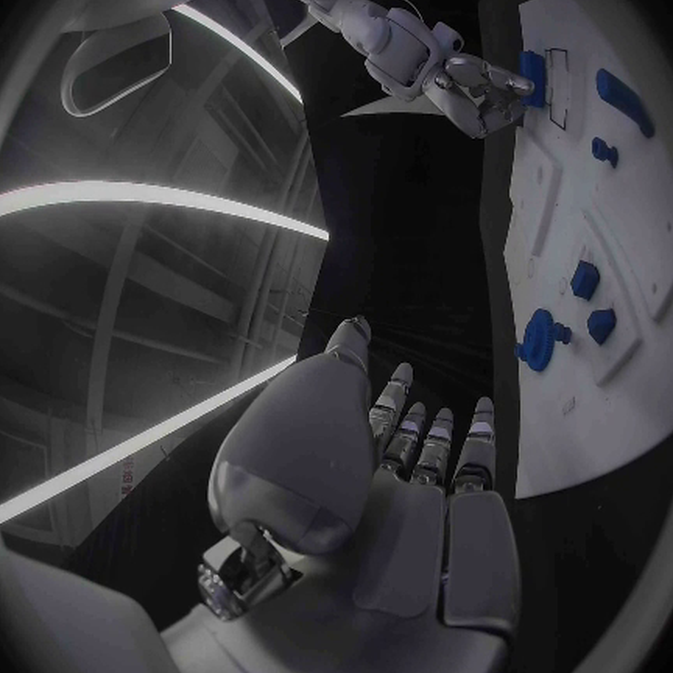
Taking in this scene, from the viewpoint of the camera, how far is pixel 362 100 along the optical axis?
0.898 m

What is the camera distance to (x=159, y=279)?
58.88 inches

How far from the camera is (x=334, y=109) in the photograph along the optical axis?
1.004 metres

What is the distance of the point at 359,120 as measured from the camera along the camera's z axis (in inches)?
39.44

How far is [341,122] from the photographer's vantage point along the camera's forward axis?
3.456ft

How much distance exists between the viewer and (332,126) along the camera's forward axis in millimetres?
1103

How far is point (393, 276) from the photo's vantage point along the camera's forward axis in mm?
1439

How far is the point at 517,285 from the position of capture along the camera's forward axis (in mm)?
204

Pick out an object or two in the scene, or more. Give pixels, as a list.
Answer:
- board [609, 416]
